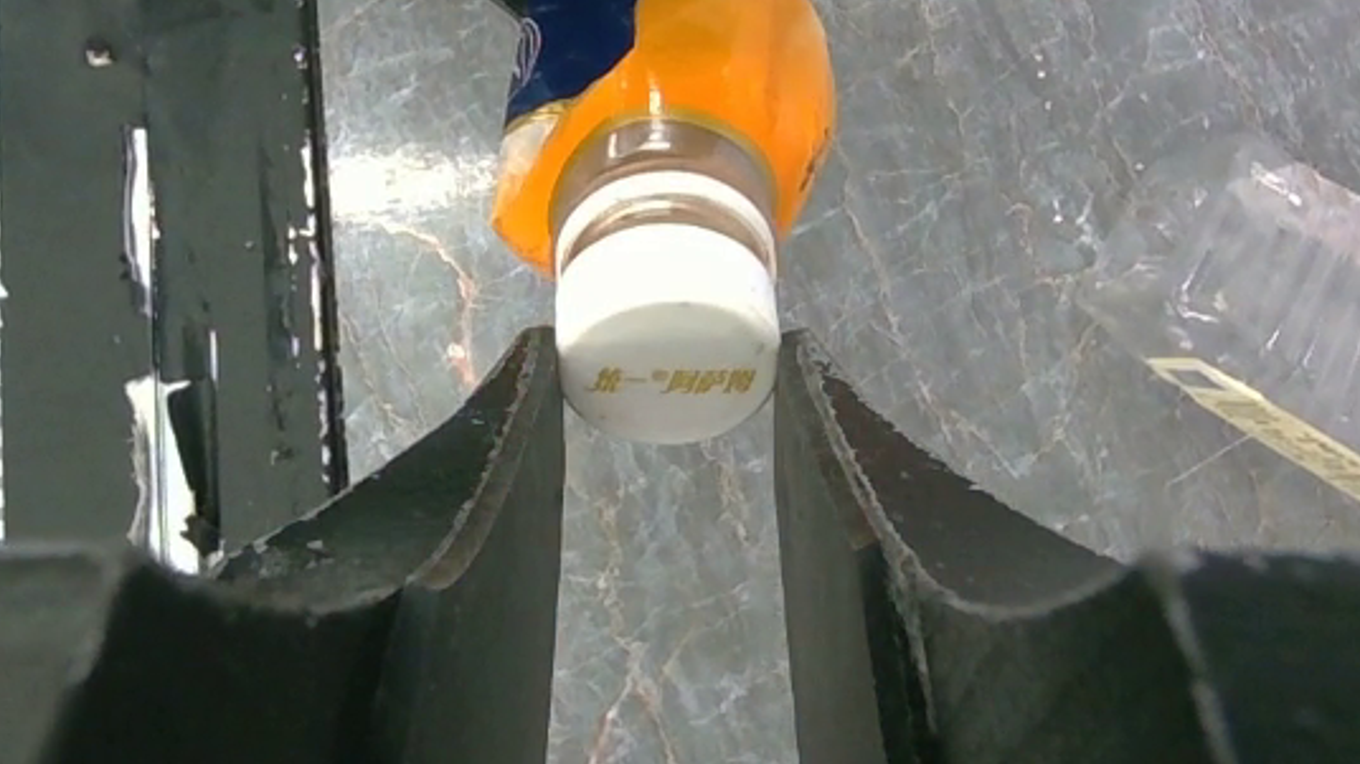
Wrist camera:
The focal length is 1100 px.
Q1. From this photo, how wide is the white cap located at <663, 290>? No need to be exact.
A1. 3 centimeters

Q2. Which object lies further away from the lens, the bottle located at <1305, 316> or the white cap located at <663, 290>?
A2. The bottle

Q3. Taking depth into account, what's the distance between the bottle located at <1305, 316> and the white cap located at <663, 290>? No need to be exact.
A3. 31 centimeters

